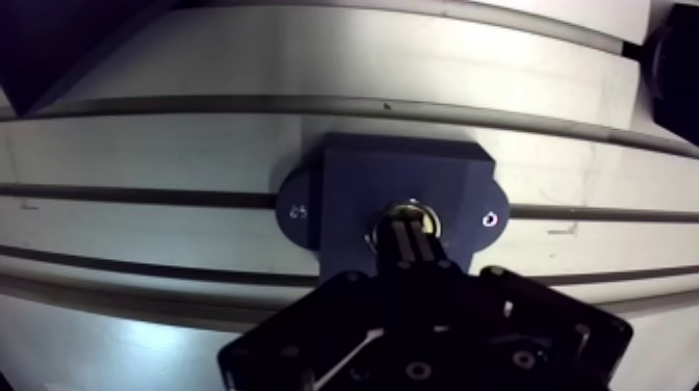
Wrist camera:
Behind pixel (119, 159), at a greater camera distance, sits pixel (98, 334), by 0.043 meters.
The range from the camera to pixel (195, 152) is 0.187 meters.
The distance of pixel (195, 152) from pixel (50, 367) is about 0.249 meters.
